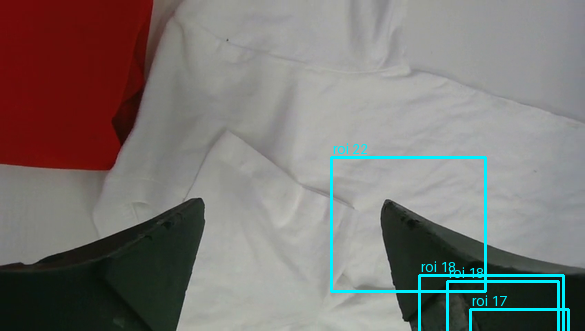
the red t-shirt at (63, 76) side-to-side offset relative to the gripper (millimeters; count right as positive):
-150
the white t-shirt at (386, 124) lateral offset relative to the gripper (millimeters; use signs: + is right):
+89
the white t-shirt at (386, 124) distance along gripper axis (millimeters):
129
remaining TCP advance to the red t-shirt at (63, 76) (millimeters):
88
